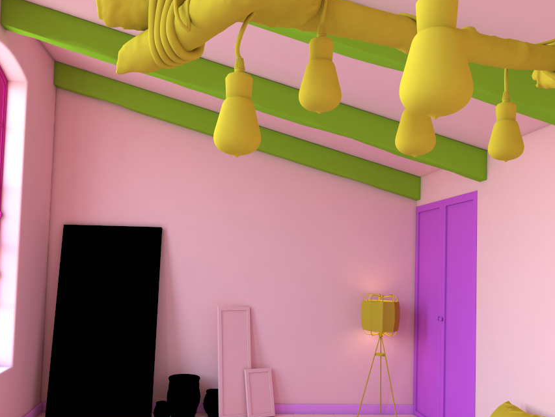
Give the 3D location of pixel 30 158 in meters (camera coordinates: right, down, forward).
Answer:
(-2.60, -0.52, 6.03)

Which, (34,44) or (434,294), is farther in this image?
(434,294)

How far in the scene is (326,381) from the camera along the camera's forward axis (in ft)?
23.0

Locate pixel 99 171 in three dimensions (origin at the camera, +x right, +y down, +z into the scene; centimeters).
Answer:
(-214, -44, 693)

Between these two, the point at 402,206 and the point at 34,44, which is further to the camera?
the point at 402,206

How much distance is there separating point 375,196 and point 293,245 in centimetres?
122

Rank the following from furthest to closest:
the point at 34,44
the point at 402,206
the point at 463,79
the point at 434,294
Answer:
1. the point at 402,206
2. the point at 434,294
3. the point at 34,44
4. the point at 463,79

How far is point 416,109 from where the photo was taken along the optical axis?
2.72 feet

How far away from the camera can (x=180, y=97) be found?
6.83 metres

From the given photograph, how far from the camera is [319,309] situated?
23.2 ft

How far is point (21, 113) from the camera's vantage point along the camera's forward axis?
5868mm

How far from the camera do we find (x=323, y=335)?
23.1 feet

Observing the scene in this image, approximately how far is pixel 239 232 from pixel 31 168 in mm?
2454

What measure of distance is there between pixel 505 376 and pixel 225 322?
316 cm

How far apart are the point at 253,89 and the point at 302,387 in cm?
369

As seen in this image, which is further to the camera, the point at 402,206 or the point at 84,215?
the point at 402,206

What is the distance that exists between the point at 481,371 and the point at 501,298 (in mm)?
794

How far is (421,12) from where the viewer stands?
0.84m

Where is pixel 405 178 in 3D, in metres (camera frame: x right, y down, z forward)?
(1.58, -0.37, 7.21)

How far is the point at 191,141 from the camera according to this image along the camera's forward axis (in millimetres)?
7087

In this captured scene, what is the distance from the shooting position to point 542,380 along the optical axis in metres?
4.42

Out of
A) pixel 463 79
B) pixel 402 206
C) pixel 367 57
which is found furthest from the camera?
pixel 402 206

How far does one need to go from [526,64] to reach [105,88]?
5947 mm
